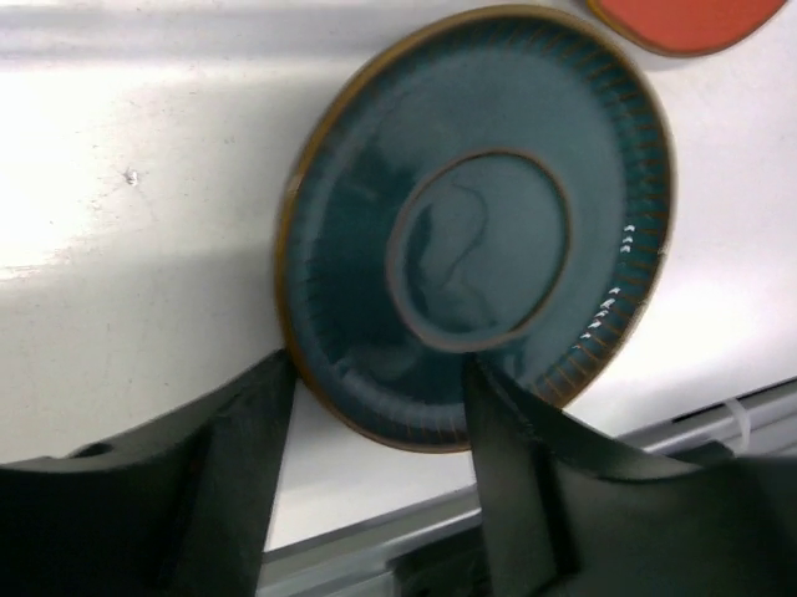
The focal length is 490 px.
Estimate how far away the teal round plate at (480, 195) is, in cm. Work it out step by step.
Actual span: about 13.6 cm
Edges: (350, 424), (595, 33)
Span in pixels = sqrt((595 - 350)^2 + (424 - 33)^2) = 461 px
Depth = focal length * actual span / span in pixels = 490 * 13.6 / 461 = 14.5 cm
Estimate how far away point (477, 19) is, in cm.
12.1
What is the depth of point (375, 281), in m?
0.147
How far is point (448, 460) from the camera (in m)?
0.195
